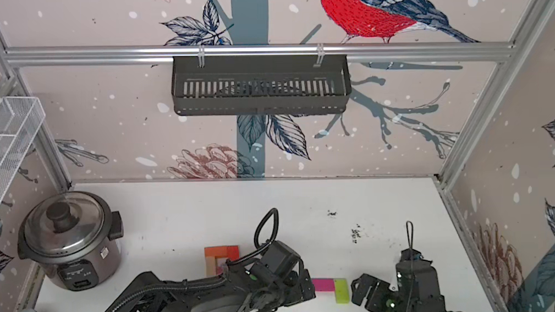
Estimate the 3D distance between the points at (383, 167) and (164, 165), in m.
0.685
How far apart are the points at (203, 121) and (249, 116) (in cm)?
12.9
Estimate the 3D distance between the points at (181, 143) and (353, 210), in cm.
54.0
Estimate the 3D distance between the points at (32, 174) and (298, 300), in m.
0.812
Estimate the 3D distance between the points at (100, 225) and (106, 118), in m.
0.354
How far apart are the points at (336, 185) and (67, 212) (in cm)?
79.9
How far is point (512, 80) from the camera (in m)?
0.977
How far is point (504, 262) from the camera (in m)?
1.005
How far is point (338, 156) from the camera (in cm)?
122.4
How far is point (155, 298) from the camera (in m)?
0.563
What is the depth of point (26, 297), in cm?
104.3
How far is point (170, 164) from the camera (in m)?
1.244
